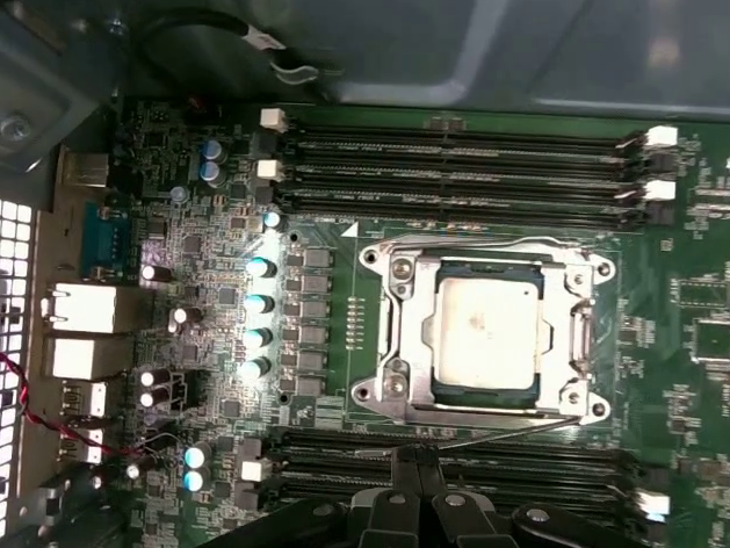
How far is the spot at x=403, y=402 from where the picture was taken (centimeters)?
Maybe 18.2 cm.
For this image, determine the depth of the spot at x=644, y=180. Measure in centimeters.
Roughly 17.5 cm.
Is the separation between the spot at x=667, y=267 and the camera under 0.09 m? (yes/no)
no
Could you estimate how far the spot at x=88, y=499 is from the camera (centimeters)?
Its depth is about 18.0 cm.
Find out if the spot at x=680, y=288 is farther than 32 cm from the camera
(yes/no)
no
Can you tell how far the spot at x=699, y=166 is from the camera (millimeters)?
187 mm, roughly.
